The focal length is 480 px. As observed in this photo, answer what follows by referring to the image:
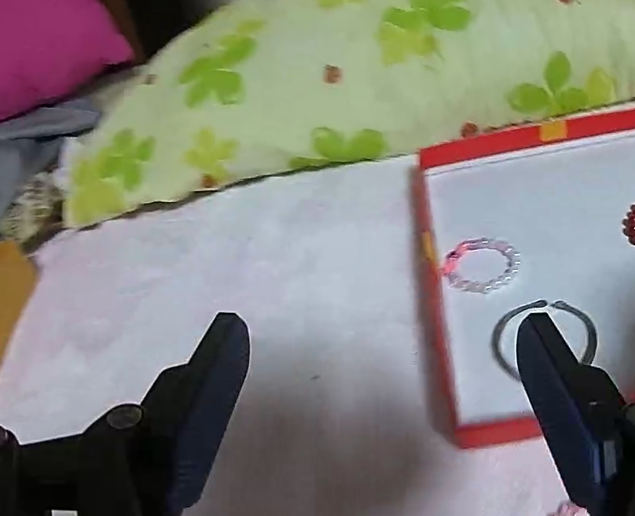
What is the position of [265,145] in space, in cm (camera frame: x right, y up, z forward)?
(-5.4, 11.2, 47.3)

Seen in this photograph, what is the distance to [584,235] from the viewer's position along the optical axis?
1.028 ft

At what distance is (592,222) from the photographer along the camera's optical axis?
1.045 feet

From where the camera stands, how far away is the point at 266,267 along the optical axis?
0.408 m

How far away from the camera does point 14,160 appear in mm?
594

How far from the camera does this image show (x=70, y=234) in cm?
56.7

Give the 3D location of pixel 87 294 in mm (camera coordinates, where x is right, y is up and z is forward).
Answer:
(-238, -43, 460)

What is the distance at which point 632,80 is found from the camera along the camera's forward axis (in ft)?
1.285

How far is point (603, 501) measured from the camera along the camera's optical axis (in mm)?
64

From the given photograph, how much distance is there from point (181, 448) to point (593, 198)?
35.9 cm

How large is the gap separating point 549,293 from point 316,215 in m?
0.222

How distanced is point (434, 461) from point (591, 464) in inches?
7.86

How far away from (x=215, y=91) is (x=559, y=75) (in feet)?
1.169

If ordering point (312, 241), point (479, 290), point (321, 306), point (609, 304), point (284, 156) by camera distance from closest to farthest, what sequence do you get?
point (609, 304)
point (479, 290)
point (321, 306)
point (312, 241)
point (284, 156)

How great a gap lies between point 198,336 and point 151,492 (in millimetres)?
310

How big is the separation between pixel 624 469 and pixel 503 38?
0.439 m

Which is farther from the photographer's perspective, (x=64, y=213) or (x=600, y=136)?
(x=64, y=213)

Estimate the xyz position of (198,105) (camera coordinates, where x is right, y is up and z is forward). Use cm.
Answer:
(-13.1, 16.0, 48.9)

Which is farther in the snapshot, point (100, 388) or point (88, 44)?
point (88, 44)

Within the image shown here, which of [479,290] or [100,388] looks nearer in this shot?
[479,290]

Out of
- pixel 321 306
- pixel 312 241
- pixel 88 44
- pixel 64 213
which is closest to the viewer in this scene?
pixel 321 306

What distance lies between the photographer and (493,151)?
0.401 metres

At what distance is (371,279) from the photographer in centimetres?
36.3
